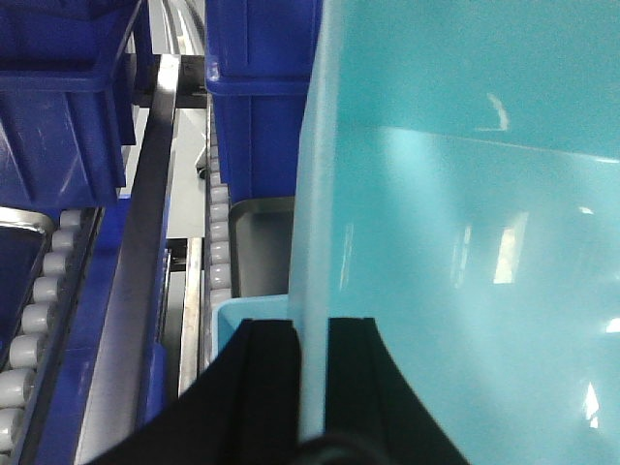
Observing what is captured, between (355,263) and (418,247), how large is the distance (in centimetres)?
3.1

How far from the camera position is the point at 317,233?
0.378ft

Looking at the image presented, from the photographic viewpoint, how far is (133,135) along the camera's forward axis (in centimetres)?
69.4

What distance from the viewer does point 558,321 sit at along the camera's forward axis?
0.733 ft

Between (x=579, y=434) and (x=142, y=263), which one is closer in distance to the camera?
(x=579, y=434)

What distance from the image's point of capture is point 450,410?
0.213 meters

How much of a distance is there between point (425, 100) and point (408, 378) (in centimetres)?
13.3

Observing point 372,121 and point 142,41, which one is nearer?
point 372,121

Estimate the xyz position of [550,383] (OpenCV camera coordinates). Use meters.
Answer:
(0.113, 0.078, 0.217)

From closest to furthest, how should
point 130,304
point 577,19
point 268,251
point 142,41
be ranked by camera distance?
point 577,19 → point 130,304 → point 268,251 → point 142,41

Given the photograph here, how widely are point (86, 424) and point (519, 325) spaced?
32.0 cm

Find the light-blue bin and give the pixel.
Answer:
(464,242)

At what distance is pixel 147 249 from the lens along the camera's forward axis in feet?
1.684

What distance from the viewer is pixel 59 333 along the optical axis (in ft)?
1.570

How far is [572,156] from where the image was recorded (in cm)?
24.2

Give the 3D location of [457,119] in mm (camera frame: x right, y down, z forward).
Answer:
(80, -45, 242)

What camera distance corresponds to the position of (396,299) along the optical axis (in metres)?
0.225

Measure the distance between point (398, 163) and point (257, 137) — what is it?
14.18 inches
